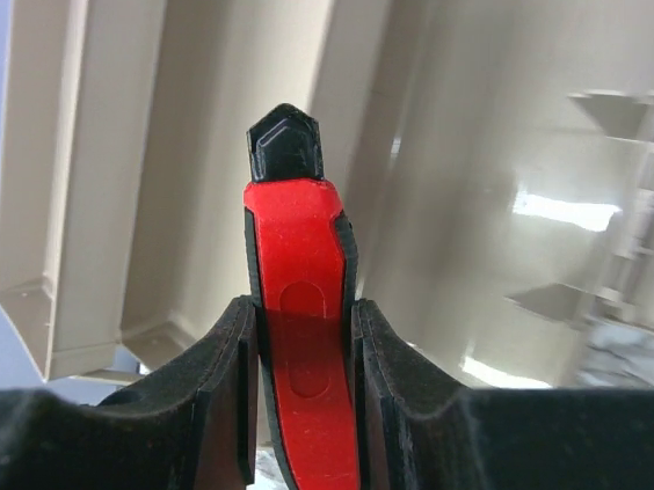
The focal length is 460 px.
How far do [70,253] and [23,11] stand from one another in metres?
0.218

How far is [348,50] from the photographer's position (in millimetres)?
235

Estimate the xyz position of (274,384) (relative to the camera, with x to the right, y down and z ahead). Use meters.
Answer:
(-0.016, 0.041, 0.135)

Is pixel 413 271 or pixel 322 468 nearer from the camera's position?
pixel 322 468

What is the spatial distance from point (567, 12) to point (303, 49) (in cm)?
17.7

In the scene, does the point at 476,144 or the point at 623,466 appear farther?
the point at 476,144

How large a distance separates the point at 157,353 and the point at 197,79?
0.691 feet

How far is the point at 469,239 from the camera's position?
340 mm

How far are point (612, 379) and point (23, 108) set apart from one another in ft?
1.598

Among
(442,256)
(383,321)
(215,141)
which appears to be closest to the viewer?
(383,321)

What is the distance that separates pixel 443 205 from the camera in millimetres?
354

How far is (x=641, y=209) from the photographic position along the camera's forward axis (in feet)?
0.592

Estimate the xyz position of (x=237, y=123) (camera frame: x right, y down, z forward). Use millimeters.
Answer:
(-62, -84, 315)

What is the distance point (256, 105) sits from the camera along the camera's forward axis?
0.982ft

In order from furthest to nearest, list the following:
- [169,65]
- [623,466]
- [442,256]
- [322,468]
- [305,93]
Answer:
[442,256] > [169,65] > [305,93] > [322,468] > [623,466]

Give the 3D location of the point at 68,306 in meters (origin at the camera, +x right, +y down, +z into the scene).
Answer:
(-0.170, 0.040, 0.297)

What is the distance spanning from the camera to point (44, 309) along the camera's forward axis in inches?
15.11

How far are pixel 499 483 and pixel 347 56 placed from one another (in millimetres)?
235

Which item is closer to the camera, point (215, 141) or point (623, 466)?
point (623, 466)

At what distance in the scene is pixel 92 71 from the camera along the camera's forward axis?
262 millimetres

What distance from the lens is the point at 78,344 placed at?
31.0cm

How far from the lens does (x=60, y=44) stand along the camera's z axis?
38.6 centimetres

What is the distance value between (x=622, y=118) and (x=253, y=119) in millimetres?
208
